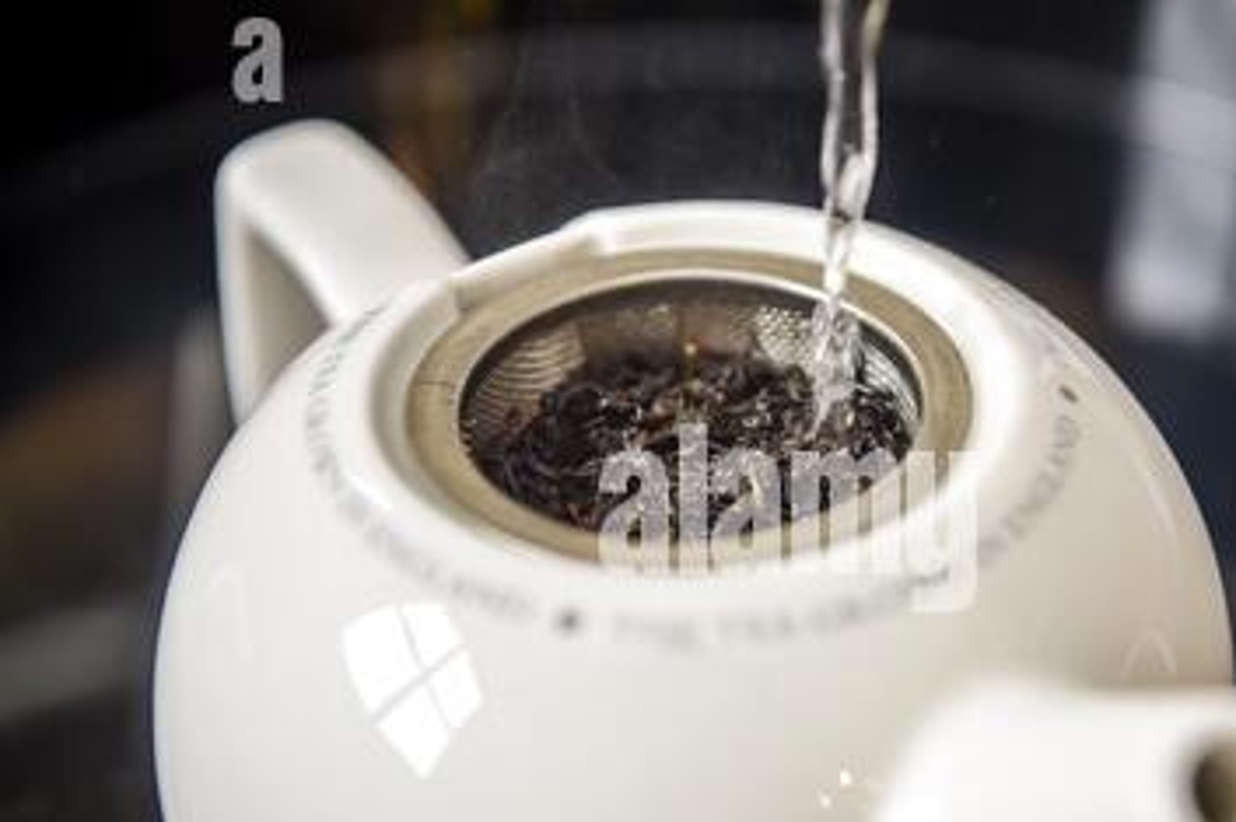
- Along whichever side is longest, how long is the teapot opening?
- Along its longest axis, the teapot opening measures 7 centimetres.
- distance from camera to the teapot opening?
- The camera depth at the teapot opening is 40 centimetres.
